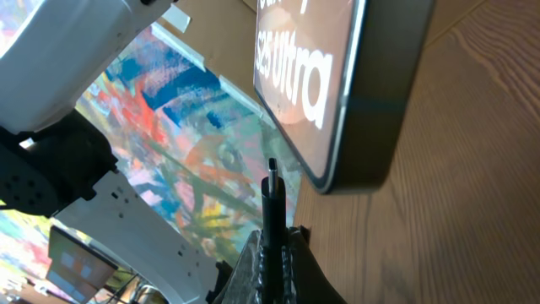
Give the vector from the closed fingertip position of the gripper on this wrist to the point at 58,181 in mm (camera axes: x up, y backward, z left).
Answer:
(4, -169, 203)

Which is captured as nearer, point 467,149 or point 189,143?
point 467,149

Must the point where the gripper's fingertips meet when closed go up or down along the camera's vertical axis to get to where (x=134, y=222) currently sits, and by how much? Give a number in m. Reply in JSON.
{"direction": "down", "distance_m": 0.049}

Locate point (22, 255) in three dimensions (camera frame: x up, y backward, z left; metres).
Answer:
(-0.850, -2.201, 1.987)

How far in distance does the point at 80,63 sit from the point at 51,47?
21 mm

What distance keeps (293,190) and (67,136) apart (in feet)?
2.685

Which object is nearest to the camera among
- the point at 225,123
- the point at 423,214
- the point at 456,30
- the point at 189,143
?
the point at 423,214

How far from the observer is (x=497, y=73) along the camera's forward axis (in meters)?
0.395

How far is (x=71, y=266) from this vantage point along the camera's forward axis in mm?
1581

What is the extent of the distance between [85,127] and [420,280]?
41.9 centimetres

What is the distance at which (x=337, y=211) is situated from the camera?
51.2 centimetres

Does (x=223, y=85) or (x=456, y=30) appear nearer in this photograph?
(x=456, y=30)

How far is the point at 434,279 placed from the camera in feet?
0.961

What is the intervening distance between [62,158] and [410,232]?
1.361 feet

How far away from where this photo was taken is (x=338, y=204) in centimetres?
52.3

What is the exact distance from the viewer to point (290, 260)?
0.246 ft

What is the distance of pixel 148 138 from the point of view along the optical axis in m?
1.039

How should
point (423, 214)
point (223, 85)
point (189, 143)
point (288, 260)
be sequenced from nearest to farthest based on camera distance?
1. point (288, 260)
2. point (423, 214)
3. point (223, 85)
4. point (189, 143)

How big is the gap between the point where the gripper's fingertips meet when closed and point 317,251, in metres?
0.430

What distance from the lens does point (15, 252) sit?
219.9 centimetres

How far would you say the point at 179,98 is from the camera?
0.892 m

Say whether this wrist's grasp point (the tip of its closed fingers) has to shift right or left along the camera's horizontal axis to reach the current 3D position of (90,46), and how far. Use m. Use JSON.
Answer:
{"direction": "left", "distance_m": 0.140}

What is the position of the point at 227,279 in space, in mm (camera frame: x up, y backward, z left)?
(-179, -380, 56)

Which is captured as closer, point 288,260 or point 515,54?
point 288,260

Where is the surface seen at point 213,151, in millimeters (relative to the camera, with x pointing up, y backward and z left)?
(-4, -1004, 199)

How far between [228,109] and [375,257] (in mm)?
635

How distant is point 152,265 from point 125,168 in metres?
0.990
